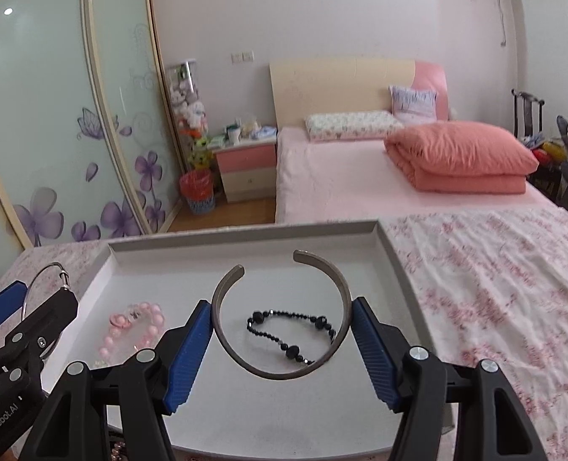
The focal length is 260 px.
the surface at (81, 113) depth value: 93.2 cm.
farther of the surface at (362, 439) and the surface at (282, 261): The surface at (282, 261).
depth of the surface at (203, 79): 178.1 cm.
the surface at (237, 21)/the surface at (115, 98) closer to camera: The surface at (115, 98).
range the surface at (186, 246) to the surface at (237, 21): 208.1 cm.
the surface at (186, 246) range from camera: 27.8 cm.
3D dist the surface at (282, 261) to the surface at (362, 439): 18.4 cm.
